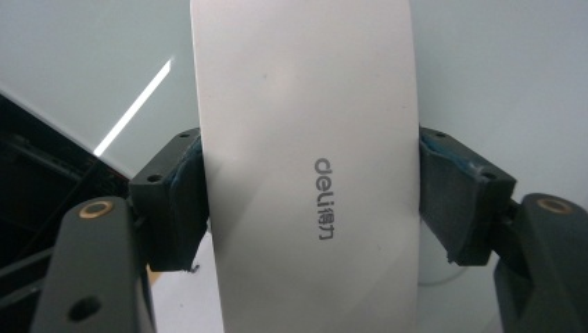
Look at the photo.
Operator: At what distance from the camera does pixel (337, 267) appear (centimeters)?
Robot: 9.9 centimeters
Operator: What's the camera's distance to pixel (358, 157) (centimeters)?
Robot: 9.6 centimeters
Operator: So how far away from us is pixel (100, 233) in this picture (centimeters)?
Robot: 6.5 centimeters
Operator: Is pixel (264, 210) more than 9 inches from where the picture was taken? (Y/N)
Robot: N
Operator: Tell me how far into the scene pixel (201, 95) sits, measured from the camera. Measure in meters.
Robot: 0.093 meters
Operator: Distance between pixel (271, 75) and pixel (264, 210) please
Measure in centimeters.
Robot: 4.2 centimeters
